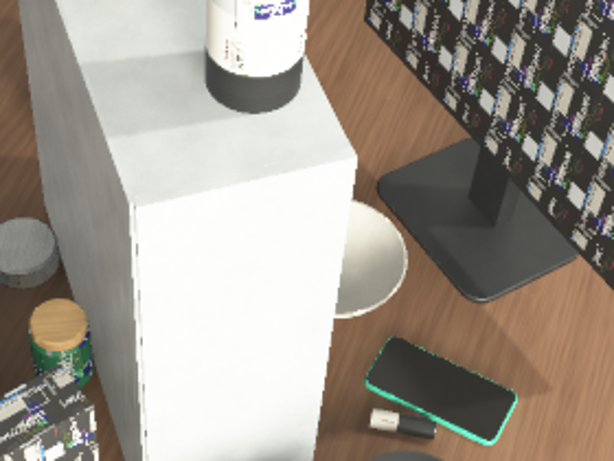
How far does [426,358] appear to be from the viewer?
60.71 inches

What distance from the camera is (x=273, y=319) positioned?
1.166 metres

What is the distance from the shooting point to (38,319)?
1.431 metres

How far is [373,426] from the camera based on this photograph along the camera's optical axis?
58.25 inches

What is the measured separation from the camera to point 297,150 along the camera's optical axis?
103.6cm

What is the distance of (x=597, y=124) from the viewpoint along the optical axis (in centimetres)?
139.6

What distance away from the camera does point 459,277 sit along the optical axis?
161.6 centimetres

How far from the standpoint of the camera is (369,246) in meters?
1.627

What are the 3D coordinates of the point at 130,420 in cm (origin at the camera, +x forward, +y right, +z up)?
(130.7, -17.1, -18.3)

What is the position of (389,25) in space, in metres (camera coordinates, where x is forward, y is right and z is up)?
(1.677, 0.099, 0.249)

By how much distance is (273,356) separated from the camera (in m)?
1.213

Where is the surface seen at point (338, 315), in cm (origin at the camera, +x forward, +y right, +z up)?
(152.2, 3.5, -9.4)
